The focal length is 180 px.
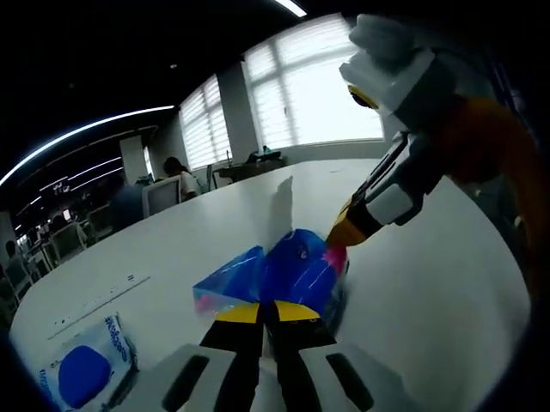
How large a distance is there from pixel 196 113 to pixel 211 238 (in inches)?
163.12

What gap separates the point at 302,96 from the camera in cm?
184.8

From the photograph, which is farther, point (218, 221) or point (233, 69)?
point (233, 69)

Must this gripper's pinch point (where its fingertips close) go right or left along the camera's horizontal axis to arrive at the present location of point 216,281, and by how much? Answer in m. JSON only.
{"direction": "left", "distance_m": 0.042}

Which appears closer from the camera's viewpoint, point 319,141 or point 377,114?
point 377,114

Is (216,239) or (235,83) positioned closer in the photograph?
(216,239)

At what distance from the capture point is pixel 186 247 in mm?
340

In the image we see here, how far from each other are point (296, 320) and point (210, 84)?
4032 millimetres

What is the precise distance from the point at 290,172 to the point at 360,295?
0.946m

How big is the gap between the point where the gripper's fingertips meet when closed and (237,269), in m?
0.030

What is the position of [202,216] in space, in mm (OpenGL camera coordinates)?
(-216, 5, -535)

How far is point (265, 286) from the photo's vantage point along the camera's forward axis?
0.126m

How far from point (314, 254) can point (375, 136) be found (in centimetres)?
192.1

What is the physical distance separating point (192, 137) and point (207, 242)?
4309 millimetres

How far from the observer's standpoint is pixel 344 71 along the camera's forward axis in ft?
0.282

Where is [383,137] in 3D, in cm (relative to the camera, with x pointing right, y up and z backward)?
(112.1, 81.0, -144.9)

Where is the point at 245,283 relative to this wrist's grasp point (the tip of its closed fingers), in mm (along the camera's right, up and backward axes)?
(-18, 1, -6)

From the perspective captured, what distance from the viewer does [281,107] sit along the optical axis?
2103 millimetres

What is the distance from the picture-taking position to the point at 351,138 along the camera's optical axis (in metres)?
1.717

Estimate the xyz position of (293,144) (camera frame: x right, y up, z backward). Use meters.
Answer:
(0.276, 0.959, -2.225)

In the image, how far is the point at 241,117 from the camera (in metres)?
2.550

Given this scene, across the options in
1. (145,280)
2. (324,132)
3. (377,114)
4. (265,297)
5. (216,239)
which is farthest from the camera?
(324,132)

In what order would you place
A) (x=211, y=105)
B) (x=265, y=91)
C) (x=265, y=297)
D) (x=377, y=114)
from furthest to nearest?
(x=211, y=105) → (x=265, y=91) → (x=377, y=114) → (x=265, y=297)

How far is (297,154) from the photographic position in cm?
220.2

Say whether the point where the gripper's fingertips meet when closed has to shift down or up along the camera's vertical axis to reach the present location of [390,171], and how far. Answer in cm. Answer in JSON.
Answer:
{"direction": "up", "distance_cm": 8.2}

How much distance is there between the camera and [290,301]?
121 mm

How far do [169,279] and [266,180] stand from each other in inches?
30.65
